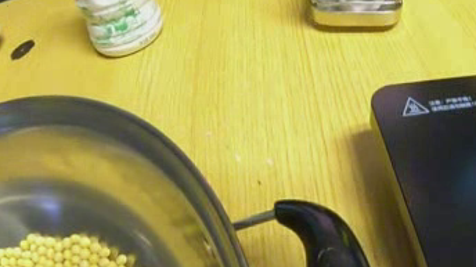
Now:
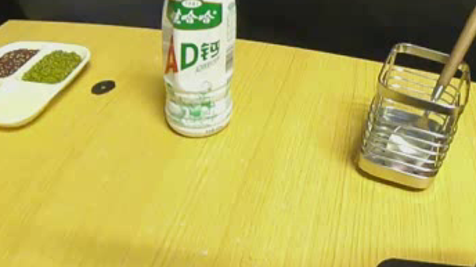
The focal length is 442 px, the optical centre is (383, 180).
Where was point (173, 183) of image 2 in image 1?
[122, 100]
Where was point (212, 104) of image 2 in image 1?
[137, 11]
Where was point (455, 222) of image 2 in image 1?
[438, 48]
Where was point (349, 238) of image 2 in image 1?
[330, 94]
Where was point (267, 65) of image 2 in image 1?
out of view
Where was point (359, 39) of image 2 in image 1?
out of view
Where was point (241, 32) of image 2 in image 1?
out of view
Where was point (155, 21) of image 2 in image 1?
out of view
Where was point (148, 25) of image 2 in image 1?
out of view
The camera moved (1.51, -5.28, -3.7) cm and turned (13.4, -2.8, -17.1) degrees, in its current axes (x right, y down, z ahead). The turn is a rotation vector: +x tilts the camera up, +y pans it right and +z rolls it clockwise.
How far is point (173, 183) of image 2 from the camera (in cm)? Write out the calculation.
Match in image 1: (122, 100)
Lens distortion: too large to triangulate
Estimated depth ≈ 34.1 cm
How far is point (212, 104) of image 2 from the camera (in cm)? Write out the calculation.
Match in image 1: (137, 11)
Lens distortion: too large to triangulate
Estimated depth ≈ 37.1 cm
